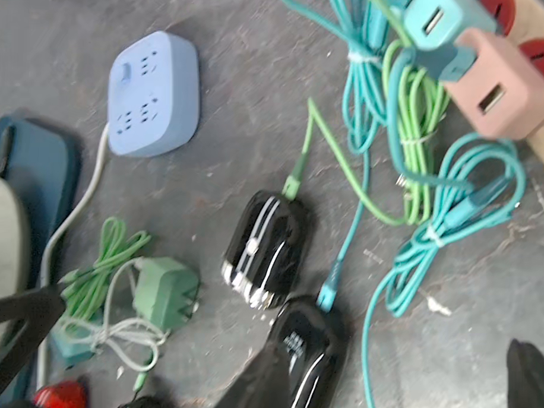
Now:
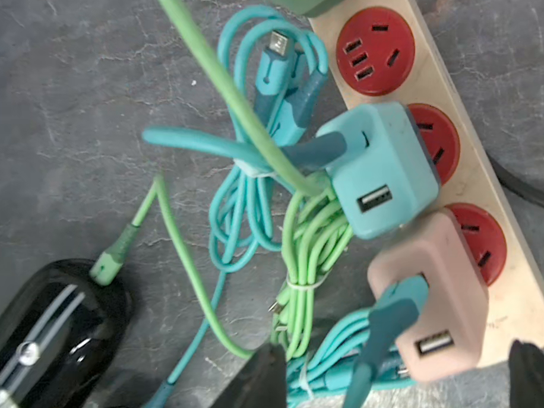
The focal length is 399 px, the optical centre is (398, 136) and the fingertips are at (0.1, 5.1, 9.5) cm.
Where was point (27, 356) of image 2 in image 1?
[251, 248]
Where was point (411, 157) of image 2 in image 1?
out of view
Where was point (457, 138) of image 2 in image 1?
out of view
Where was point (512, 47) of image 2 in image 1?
out of view
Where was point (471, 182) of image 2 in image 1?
[531, 21]
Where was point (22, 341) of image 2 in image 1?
[248, 239]
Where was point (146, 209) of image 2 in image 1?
[309, 136]
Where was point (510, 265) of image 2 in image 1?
out of view
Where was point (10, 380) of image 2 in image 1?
[244, 266]
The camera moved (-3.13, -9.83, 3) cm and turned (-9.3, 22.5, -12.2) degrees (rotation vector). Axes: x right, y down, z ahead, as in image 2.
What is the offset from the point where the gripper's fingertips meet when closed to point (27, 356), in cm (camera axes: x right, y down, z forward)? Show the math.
In image 1: (251, 248)
Lens distortion: small
Without the rotation = (251, 248) rotated by (9.3, -22.5, 12.2) degrees = (18, 141)
Parallax in y = 141 - 356 = -215 px
Pixels from centre = 141 - 136 = 5 px
Depth = (focal length * move down - pixels from centre * move ahead) / parallax = (399 * (-9.83) - 5 * 3) / (-215) = (-3922.17 - 15) / (-215) = -3937.17 / (-215) = 18.3 cm
Right of the camera ≈ -17.1 cm
Down from the camera ≈ 9.4 cm
From the fingertips = (right, down, depth) - fingertips = (-17.1, 9.4, 18.3) - (0.1, 5.1, 9.5) = (-17.2, 4.3, 8.8) cm
Between the fingers? no
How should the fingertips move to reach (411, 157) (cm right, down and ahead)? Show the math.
In image 1: out of view, so can't triangulate
Estimated depth ≈ 13.9 cm
Right of the camera = (x - centre x) * depth / focal length = (411 - 398) * 13.9 / 399 = 0.5 cm
Down from the camera = (y - centre y) * depth / focal length = (157 - 136) * 13.9 / 399 = 0.7 cm
From the fingertips = (right, down, depth) - fingertips = (0.5, 0.7, 13.9) - (0.1, 5.1, 9.5) = (0.4, -4.4, 4.4) cm
Between the fingers? no
